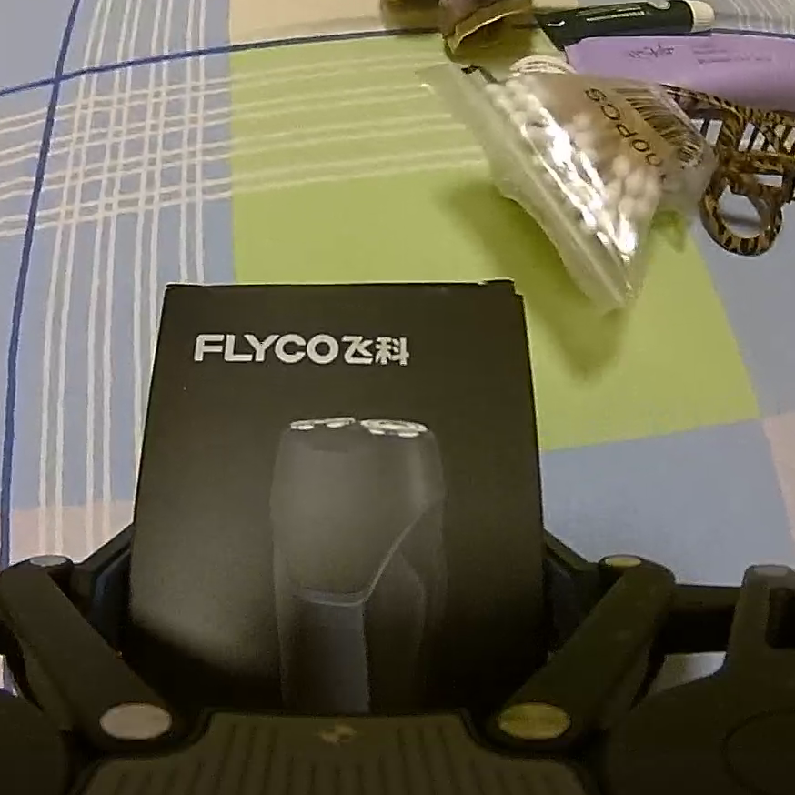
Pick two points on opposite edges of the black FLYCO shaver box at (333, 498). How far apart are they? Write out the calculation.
Actual size ≈ 7.5 cm
Opposite edges: (136, 500), (539, 496)
Size in the image = √((539 - 136)² + (500 - 496)²) = 403 px
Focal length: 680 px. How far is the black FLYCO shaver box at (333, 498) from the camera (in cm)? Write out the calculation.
Distance = focal length · actual size / size in the image = 680 · 7.5 / 403 = 12.7 cm
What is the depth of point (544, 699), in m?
0.064
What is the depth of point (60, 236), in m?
0.212
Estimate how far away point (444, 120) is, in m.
0.223
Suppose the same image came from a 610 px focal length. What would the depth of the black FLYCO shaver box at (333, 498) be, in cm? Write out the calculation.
Distance = focal length · actual size / size in the image = 610 · 7.5 / 403 = 11.4 cm
